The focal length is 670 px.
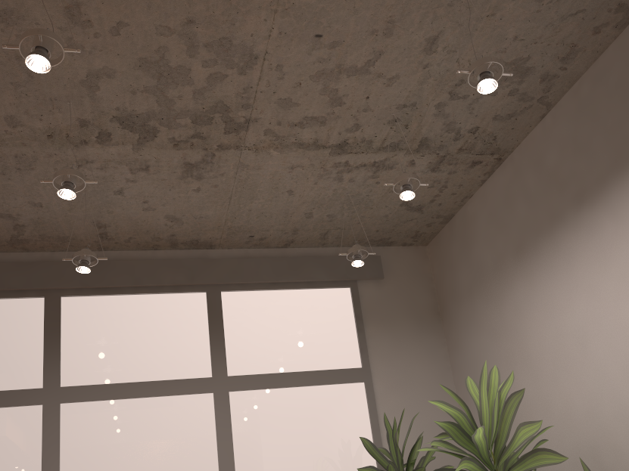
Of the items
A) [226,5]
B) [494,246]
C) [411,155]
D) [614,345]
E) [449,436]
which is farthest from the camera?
[494,246]

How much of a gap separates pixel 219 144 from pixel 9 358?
190 cm

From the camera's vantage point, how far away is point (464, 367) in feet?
14.6

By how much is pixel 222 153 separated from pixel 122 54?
0.87 metres

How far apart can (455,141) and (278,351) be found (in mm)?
1774

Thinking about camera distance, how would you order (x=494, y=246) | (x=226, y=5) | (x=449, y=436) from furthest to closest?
1. (x=494, y=246)
2. (x=449, y=436)
3. (x=226, y=5)

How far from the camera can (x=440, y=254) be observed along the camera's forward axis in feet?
15.9

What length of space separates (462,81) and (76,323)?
2.72 meters

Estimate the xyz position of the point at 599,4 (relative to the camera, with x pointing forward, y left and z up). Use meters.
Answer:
(2.89, -1.19, 0.96)

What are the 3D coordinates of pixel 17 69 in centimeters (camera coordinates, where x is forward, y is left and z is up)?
(280, 122, 68)

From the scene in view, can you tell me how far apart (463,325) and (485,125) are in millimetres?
1464

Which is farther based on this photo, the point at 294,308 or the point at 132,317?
the point at 294,308

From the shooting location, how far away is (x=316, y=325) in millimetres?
4552

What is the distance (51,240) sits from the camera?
4.21 metres

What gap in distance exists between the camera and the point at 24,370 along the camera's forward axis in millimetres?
3987

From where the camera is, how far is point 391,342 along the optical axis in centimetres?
464

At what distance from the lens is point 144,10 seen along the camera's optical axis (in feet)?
8.52

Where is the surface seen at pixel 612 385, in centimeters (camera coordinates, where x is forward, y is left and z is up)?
(307, -139, -70)

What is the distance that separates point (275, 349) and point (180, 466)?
0.96 m

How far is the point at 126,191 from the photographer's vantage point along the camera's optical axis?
12.4 feet

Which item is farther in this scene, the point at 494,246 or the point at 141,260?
the point at 141,260

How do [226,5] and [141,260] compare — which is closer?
[226,5]

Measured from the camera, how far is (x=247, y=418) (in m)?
4.17
